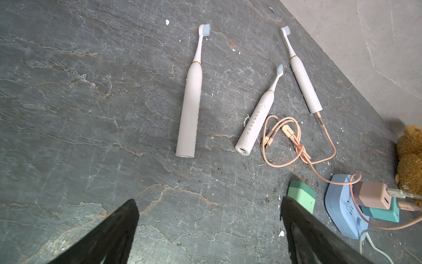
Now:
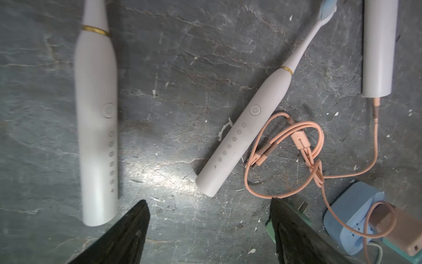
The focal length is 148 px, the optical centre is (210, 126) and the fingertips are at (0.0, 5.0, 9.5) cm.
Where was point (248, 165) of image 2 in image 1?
[263, 145]
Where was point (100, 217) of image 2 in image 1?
[190, 151]
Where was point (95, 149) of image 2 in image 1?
[193, 107]
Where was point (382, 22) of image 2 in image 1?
[304, 79]
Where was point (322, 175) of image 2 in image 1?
[308, 156]
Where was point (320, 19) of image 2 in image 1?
[278, 74]
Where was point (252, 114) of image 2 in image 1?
[260, 107]
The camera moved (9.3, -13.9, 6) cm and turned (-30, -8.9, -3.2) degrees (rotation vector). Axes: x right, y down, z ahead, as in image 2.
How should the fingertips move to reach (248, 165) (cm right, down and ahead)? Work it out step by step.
Match in image 1: (263, 145)
Lens distortion: small
With the camera's turn undone = (263, 145) rotated by (30, 8.9, 3.2) degrees = (297, 67)
Parallax in y = 67 - 165 = -98 px
Pixels from centre = 67 - 126 = -59 px
Depth = (focal length * move down - pixels from centre * move ahead) / parallax = (148 * (-13.9) - (-59) * 6) / (-98) = (-2057.2 - (-354)) / (-98) = -1703.2 / (-98) = 17.4 cm
Right of the camera ≈ 4.5 cm
Down from the camera ≈ 4.3 cm
Offset = (right, down, depth) - fingertips = (4.5, 4.3, 17.4) - (0.0, 5.0, 9.5) = (4.5, -0.7, 7.9) cm
Between the fingers? no
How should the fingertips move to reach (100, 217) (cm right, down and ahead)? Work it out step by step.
Match in image 1: (190, 151)
Lens distortion: small
With the camera's turn undone = (190, 151) rotated by (30, 8.9, 3.2) degrees = (214, 70)
Parallax in y = 70 - 217 = -147 px
Pixels from centre = 70 - 126 = -56 px
Depth = (focal length * move down - pixels from centre * move ahead) / parallax = (148 * (-13.9) - (-56) * 6) / (-147) = (-2057.2 - (-336)) / (-147) = -1721.2 / (-147) = 11.7 cm
Right of the camera ≈ -8.7 cm
Down from the camera ≈ 6.8 cm
Offset = (right, down, depth) - fingertips = (-8.7, 6.8, 11.7) - (0.0, 5.0, 9.5) = (-8.7, 1.8, 2.2) cm
Between the fingers? no
